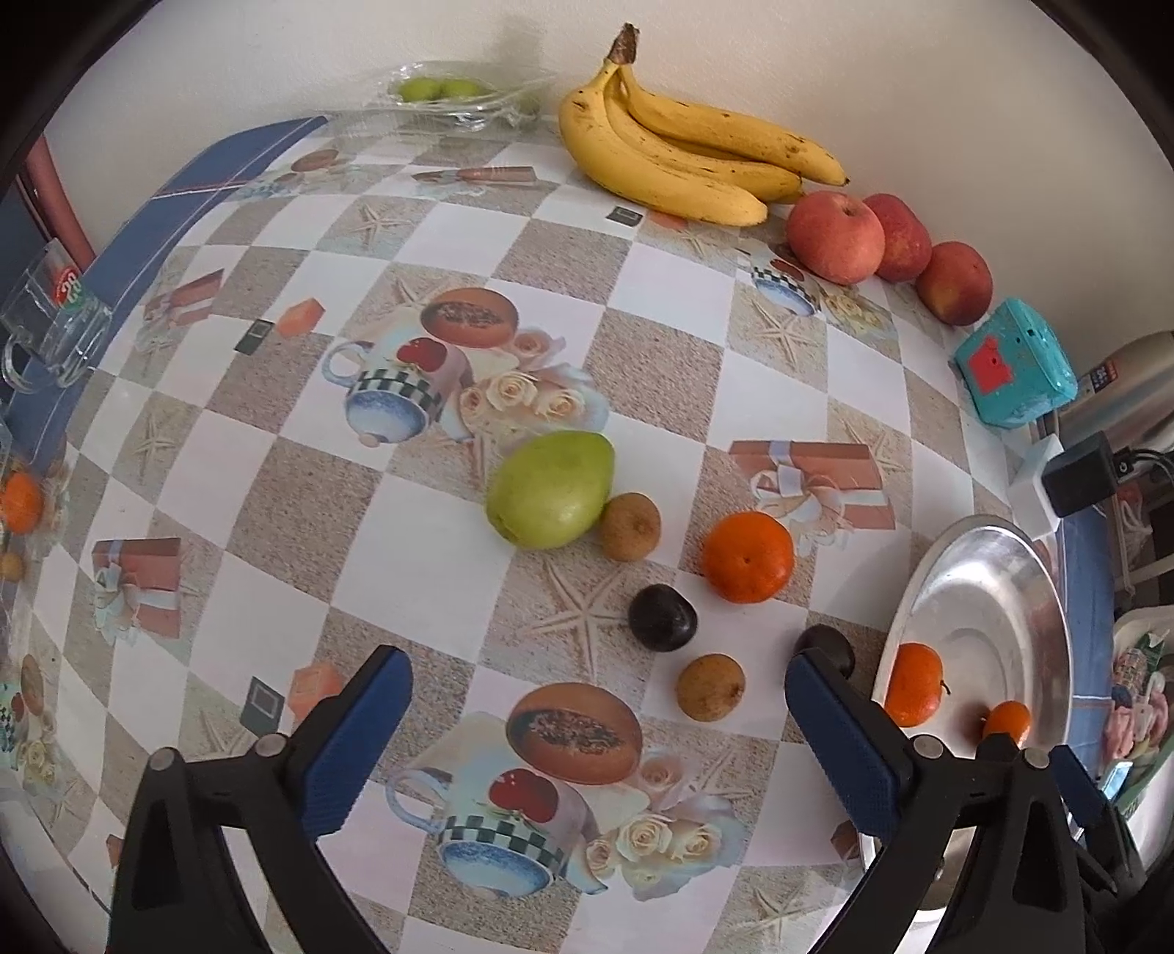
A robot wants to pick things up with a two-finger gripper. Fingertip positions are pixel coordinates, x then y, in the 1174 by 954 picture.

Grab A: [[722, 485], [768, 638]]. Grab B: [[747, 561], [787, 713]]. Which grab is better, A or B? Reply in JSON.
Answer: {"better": "A", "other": "finger_hits_object"}

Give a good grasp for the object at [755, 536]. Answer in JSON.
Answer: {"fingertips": [[704, 500], [764, 627]]}

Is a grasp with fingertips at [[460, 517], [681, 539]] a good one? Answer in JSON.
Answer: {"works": true}

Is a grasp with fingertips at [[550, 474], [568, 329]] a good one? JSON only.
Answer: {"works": false, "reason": "finger_hits_object"}

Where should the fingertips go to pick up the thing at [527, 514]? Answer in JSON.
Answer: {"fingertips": [[567, 586], [582, 426]]}

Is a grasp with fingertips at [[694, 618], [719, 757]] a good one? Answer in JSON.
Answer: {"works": false, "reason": "blocked"}

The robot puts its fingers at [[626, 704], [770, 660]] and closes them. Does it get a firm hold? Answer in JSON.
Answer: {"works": true}

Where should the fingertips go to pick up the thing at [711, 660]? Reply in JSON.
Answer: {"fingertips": [[645, 715], [755, 654]]}

